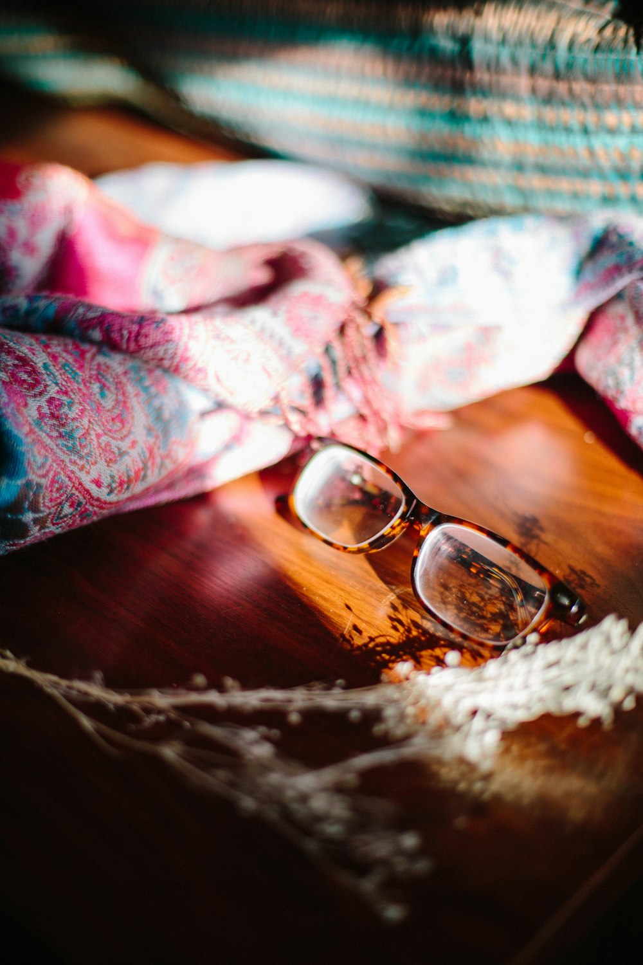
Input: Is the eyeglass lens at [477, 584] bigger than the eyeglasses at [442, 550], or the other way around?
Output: The eyeglasses.
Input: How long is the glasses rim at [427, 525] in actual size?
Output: 12.8 cm.
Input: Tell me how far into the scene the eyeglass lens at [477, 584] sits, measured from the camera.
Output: 31.9 cm.
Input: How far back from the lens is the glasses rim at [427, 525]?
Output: 33.3 cm.
